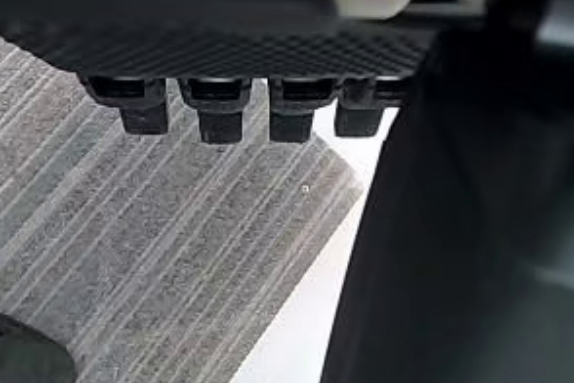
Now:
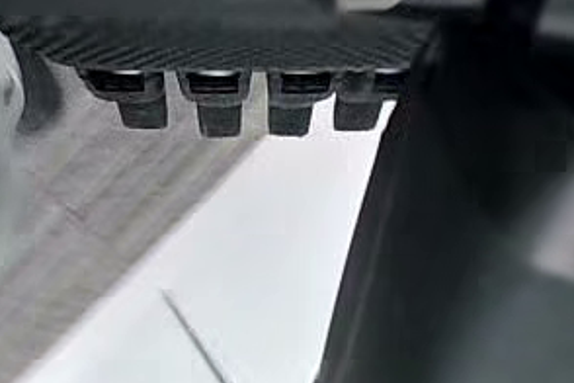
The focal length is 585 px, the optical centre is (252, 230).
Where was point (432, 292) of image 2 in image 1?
on the gripper
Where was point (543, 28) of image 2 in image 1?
on the gripper
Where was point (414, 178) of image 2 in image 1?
on the gripper
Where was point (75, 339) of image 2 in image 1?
out of view
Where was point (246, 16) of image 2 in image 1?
on the gripper
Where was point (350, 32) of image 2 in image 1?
on the gripper
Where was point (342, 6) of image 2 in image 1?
on the gripper
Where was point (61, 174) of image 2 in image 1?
out of view
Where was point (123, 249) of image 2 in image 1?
out of view
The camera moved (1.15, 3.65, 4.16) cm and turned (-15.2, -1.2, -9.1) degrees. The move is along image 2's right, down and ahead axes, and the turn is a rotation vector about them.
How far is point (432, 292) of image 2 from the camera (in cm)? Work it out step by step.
Match in image 1: it moves with the camera, so can't triangulate
Depth ≈ 5.1 cm
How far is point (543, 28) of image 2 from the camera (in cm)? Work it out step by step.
Match in image 1: it moves with the camera, so can't triangulate
Depth ≈ 4.8 cm
